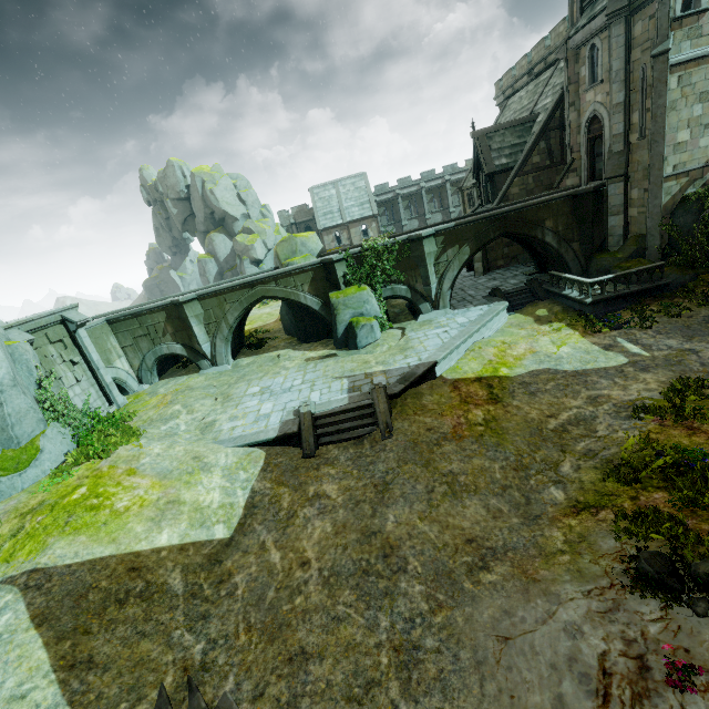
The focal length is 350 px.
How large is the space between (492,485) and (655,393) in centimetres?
671

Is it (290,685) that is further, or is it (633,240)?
(633,240)

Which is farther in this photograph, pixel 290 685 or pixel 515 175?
pixel 515 175

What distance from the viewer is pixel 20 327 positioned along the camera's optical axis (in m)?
15.8

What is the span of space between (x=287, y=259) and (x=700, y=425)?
21.2 m

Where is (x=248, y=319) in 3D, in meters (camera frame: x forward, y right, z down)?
(35.53, -10.60, -3.50)

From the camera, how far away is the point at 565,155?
26.0 metres

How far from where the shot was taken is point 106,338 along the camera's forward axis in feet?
70.1

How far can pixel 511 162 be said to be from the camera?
2659 cm

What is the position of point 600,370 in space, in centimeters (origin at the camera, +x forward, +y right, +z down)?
(1415, 984, 64)

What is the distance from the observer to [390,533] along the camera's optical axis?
919 centimetres

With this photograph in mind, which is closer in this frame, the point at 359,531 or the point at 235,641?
the point at 235,641

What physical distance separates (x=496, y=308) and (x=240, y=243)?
3856 cm

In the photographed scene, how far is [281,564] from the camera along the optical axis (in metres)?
9.19

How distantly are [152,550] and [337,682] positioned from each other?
19.4 feet

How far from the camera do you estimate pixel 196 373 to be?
22891mm

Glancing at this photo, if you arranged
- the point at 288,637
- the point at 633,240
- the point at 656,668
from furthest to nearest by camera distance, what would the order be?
the point at 633,240 > the point at 288,637 > the point at 656,668

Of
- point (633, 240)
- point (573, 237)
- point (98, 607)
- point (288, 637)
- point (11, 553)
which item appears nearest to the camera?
point (288, 637)

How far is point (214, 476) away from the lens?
39.4ft

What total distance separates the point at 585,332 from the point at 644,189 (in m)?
8.79

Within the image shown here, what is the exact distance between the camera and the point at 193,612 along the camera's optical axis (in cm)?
823

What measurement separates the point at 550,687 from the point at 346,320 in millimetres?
16547

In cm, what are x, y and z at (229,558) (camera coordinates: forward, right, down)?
(956, -336, 551)
